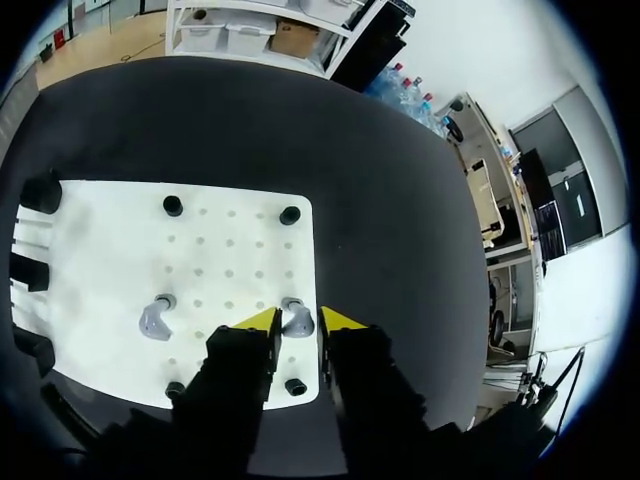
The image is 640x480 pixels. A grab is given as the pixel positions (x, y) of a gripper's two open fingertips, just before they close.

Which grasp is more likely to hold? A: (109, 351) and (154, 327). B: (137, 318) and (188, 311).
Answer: B

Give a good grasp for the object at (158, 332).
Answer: [[134, 315], [192, 311]]

